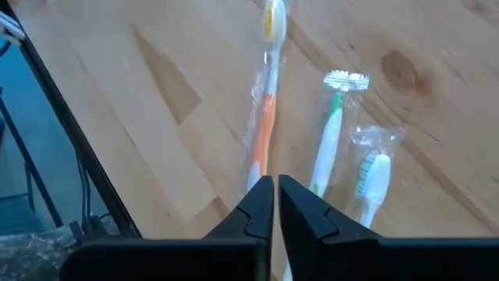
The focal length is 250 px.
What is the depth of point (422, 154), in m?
0.151
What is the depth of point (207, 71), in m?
0.209
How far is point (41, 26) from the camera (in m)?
0.302
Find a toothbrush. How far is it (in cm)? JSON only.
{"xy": [371, 188], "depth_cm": 15.5}
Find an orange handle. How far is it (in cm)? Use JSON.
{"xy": [267, 119], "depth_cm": 18.6}
